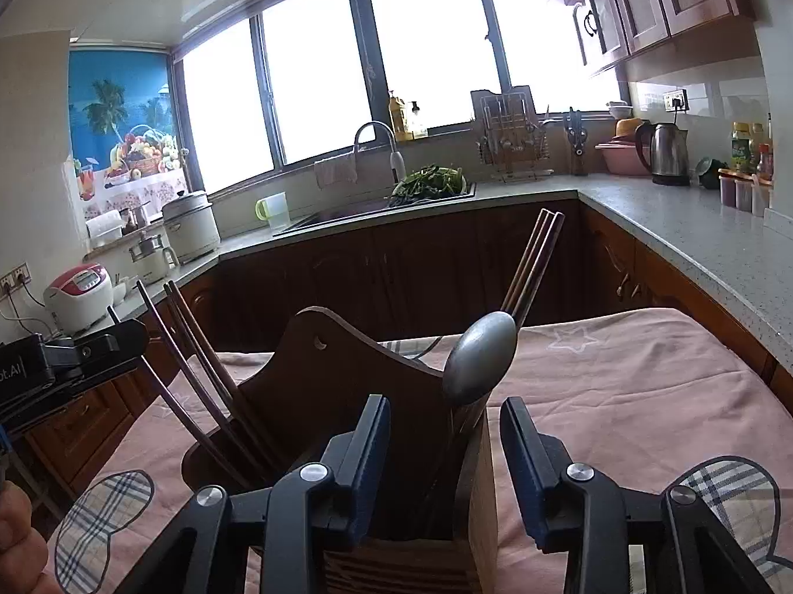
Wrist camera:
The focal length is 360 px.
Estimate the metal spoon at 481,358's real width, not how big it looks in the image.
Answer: Roughly 0.019 meters.
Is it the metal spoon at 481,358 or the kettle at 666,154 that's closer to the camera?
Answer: The metal spoon.
